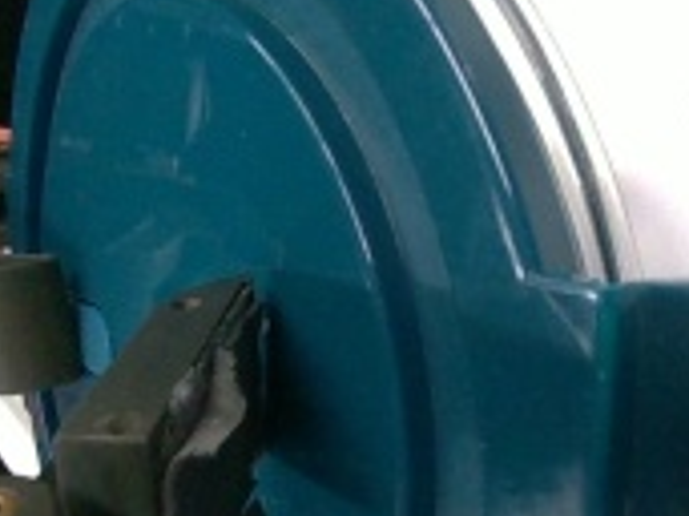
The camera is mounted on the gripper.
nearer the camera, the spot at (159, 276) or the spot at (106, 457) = spot at (106, 457)
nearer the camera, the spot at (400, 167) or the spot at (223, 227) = spot at (400, 167)
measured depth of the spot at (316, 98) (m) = 0.089
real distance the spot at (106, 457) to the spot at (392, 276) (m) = 0.029
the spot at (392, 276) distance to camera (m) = 0.080
